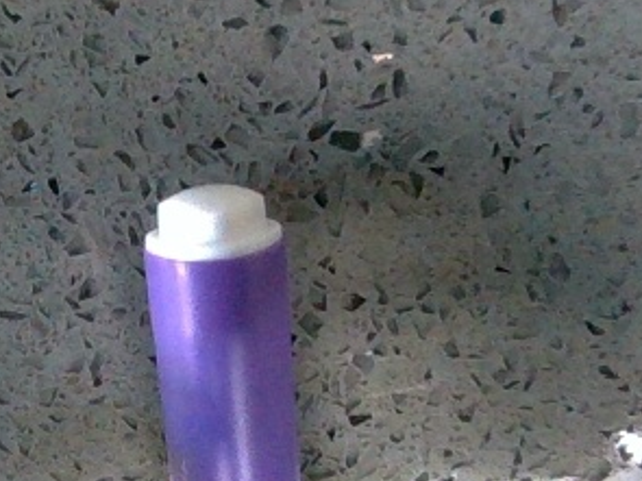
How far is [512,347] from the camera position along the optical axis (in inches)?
4.44

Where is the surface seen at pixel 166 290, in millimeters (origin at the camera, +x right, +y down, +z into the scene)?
(-17, 5, 94)

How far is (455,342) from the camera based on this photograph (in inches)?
4.39

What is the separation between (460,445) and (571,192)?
35 millimetres

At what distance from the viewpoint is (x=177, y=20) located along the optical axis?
0.099 meters

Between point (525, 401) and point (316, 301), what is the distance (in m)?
0.031

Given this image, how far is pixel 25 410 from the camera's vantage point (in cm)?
10.5

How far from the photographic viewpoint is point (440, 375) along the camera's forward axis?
0.368 ft

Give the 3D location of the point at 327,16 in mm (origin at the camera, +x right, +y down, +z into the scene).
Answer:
(1, -26, 101)

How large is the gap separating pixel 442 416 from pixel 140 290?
0.042 metres

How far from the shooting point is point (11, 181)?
100 millimetres

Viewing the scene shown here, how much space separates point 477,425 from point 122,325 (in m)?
0.048

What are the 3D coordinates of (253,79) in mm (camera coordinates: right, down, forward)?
(-8, -19, 102)

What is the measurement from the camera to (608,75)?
10.7 cm

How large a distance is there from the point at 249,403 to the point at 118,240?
0.025 metres

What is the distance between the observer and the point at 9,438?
106mm

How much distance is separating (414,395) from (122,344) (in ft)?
0.124

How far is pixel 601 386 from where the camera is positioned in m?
0.116
